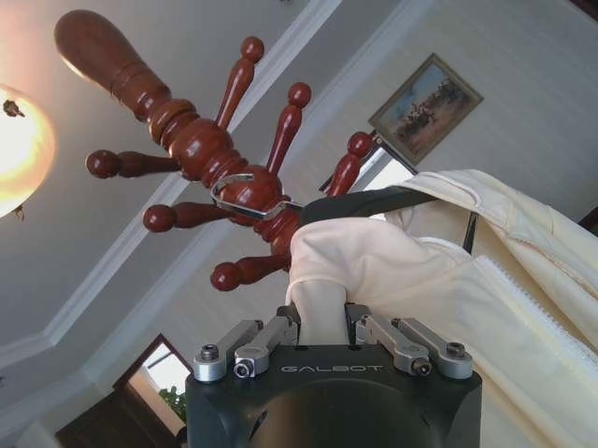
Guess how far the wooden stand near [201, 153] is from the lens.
Roughly 0.35 m.
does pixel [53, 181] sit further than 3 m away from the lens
No.
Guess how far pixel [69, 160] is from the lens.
Roughly 1.89 m.
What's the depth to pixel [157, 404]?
Roughly 4.20 m.
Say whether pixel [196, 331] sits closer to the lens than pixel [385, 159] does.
No.
